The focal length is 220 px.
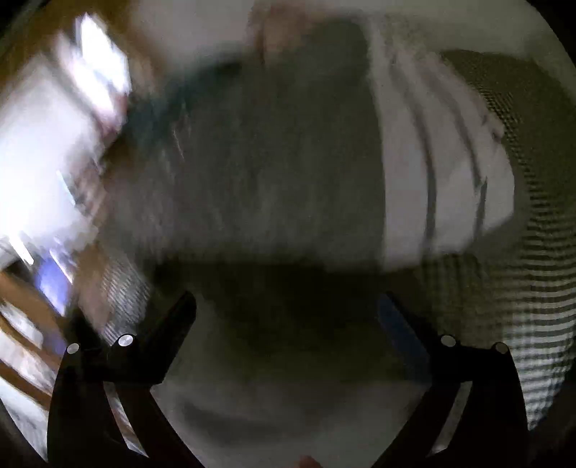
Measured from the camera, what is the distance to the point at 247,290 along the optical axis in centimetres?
26.3

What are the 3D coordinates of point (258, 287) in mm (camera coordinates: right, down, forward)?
(-37, 62, 258)

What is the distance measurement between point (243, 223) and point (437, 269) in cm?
23.5

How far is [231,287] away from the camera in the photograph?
27.2 centimetres

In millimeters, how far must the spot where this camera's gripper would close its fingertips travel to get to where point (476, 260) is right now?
227

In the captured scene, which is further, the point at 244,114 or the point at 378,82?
the point at 244,114

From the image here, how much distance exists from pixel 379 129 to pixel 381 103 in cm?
4.3

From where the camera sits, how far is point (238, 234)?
0.263 meters

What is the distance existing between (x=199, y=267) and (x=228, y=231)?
0.249 feet

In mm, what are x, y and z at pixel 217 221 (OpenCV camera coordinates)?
(-92, -17, 276)

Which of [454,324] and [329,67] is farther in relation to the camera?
[329,67]

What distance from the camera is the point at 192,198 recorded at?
0.984 feet

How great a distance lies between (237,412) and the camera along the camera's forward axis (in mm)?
183

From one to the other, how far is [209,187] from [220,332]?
19.5 centimetres

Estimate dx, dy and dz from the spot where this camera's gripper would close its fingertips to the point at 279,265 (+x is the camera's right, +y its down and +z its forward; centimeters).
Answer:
(-1.3, -0.2, 11.9)

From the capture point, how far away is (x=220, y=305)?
0.274 m

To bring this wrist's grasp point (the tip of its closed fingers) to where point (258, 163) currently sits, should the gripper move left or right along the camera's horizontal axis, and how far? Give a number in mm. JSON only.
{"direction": "left", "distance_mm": 39}

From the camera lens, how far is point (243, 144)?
28.7cm

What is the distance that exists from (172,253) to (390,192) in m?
0.313

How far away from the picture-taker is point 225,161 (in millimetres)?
290

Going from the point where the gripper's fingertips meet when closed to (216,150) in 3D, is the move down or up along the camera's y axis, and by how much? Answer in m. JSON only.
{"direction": "up", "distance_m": 0.164}

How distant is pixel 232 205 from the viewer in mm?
269

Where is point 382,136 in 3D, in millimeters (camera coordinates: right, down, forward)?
(95, -100, 197)

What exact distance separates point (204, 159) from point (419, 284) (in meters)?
0.338
